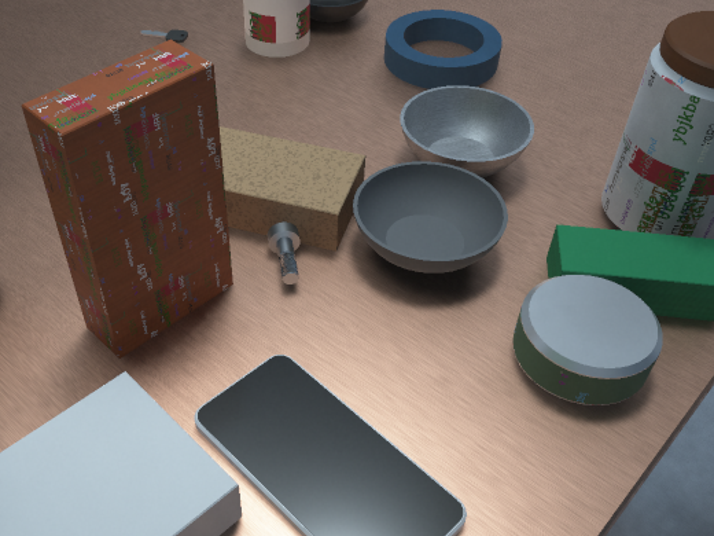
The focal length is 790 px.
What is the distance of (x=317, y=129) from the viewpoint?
27.16 inches

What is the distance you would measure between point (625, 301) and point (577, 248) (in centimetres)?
5.4

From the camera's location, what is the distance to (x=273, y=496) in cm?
42.7

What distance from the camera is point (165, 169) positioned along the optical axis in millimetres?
443

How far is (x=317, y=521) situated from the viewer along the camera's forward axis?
41.8cm

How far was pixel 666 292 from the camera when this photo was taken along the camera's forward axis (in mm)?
534

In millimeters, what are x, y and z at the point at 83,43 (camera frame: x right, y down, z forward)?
(-274, -224, 780)

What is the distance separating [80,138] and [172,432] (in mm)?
162

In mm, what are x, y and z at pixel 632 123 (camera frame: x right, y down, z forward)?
(191, -101, 570)

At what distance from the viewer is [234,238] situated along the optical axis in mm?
586

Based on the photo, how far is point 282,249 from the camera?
556 mm

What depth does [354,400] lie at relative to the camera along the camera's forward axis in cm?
48.6

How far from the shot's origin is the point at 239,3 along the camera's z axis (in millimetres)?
852

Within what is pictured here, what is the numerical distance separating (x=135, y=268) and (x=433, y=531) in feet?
0.743

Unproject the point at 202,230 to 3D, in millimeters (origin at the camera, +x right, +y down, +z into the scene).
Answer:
(-98, -24, 495)
